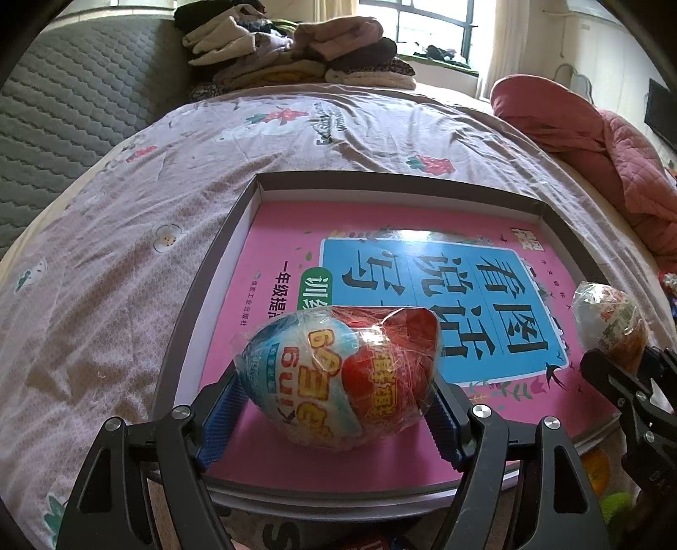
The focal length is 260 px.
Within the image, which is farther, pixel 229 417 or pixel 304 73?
pixel 304 73

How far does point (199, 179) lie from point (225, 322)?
0.20m

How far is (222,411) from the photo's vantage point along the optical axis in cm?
7.7

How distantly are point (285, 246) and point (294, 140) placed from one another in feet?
0.72

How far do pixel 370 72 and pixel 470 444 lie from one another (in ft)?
3.84

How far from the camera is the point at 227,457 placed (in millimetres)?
95

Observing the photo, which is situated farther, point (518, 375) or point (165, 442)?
point (518, 375)

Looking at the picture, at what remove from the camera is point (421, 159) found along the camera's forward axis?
30.5cm

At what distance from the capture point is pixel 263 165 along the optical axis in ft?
0.88

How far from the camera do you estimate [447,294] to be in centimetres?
15.8

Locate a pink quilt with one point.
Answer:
(593, 140)

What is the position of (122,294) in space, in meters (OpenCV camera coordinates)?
(-0.159, 0.003, 0.148)

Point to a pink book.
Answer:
[288, 271]

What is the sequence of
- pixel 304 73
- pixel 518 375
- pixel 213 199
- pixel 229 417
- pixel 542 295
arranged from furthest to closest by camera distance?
pixel 304 73, pixel 213 199, pixel 542 295, pixel 518 375, pixel 229 417

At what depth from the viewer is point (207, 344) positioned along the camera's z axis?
0.423 feet

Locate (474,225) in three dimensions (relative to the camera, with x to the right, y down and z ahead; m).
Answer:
(0.129, -0.060, 0.210)

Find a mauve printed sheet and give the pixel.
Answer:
[127, 262]

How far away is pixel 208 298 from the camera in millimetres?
136

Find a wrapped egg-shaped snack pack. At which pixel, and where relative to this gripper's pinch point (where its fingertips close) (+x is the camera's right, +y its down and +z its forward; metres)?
(339,377), offset (0.002, -0.010, -0.059)

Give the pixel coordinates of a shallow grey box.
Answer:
(220, 254)

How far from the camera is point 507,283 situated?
166mm

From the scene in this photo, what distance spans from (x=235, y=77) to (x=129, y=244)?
3.534 ft
